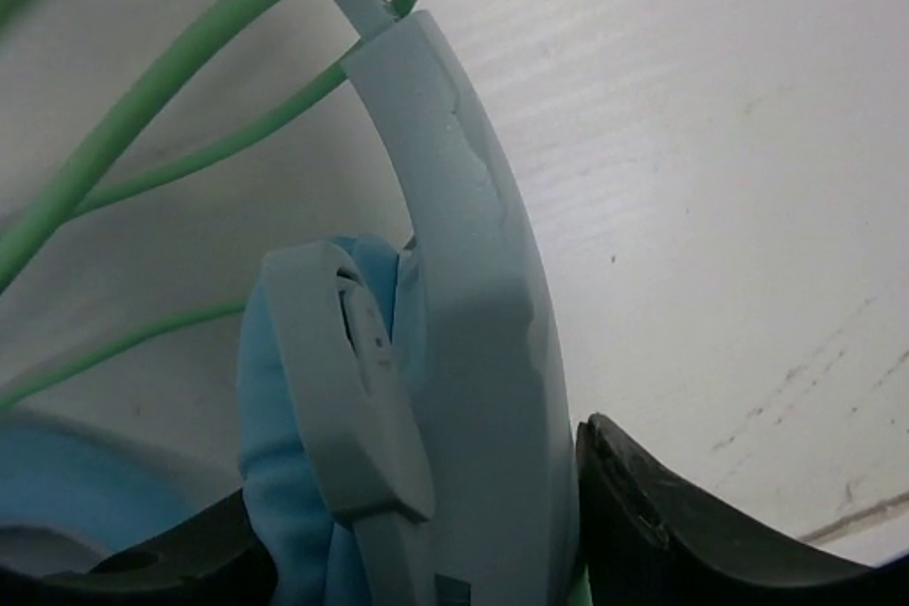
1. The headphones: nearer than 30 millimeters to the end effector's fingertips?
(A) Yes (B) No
B
